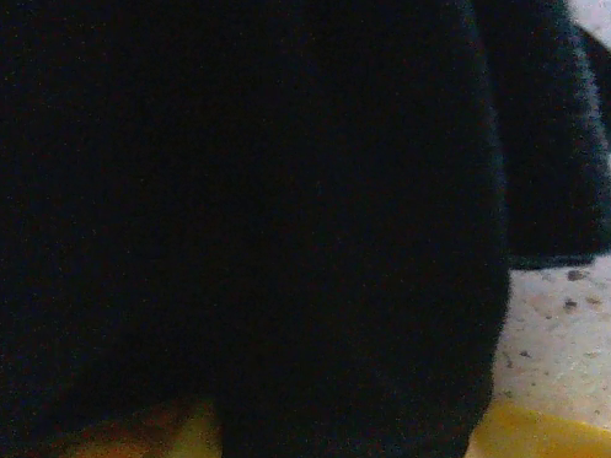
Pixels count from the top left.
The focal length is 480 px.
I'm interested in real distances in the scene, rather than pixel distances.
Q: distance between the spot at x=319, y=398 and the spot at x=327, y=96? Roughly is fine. approximately 2 inches
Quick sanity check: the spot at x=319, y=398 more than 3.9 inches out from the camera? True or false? false
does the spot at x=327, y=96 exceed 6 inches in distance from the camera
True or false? false
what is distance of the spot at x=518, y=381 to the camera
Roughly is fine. approximately 3 inches
